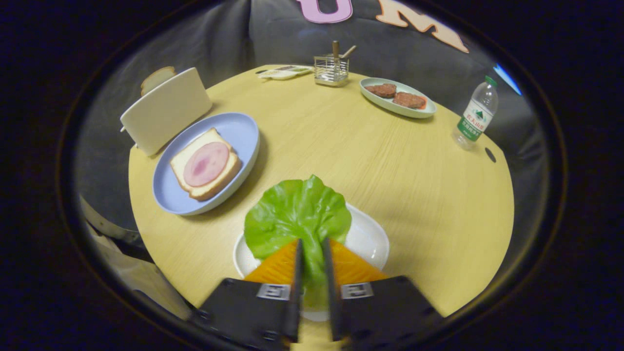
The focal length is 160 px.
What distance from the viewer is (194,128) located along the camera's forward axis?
0.749 feet

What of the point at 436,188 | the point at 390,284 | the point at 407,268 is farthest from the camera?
the point at 436,188

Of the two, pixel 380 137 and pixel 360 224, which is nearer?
pixel 360 224

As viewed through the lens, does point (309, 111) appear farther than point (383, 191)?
Yes

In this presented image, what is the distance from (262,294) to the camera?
0.059 metres

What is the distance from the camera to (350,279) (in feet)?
0.262

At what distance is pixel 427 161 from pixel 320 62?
401 millimetres

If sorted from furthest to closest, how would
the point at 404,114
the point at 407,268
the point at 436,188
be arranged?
1. the point at 404,114
2. the point at 436,188
3. the point at 407,268

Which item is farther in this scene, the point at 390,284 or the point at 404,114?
the point at 404,114

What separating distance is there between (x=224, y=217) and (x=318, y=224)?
0.125m

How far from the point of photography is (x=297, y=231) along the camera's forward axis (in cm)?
14.1

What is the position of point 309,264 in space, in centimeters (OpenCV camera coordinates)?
(-0.6, 7.8, 11.5)

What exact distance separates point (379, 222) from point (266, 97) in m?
0.396

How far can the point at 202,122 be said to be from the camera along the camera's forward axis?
0.233 metres

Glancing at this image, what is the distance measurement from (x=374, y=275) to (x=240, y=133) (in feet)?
0.920

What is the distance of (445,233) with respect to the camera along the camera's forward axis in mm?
151

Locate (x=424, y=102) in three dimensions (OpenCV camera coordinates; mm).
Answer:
(279, -235, 294)

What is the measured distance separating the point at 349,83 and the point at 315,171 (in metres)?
0.376

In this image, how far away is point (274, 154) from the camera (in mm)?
231

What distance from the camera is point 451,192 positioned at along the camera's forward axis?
18.4 centimetres

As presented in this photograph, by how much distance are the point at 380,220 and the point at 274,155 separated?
178mm

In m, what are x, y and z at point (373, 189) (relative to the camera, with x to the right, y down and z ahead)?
(0.072, 0.012, 0.193)

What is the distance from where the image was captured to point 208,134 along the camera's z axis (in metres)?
0.219
